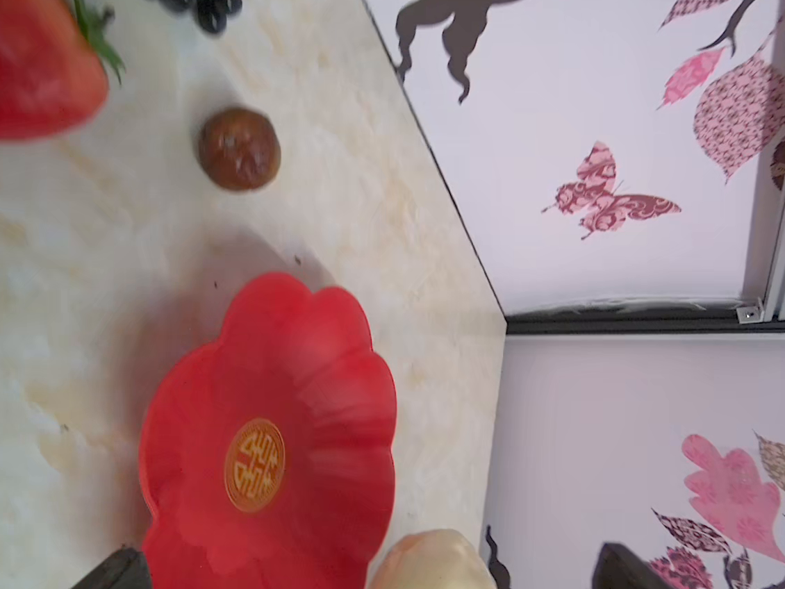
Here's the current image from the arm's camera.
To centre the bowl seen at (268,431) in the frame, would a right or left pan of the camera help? left
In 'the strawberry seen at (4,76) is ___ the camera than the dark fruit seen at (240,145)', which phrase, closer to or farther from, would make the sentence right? closer to
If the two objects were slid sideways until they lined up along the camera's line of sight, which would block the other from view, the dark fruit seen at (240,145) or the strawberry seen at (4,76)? the strawberry
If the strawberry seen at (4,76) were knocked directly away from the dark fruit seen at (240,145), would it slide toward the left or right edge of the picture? left
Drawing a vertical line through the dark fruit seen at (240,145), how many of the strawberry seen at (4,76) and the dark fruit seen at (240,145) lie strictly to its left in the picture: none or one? one
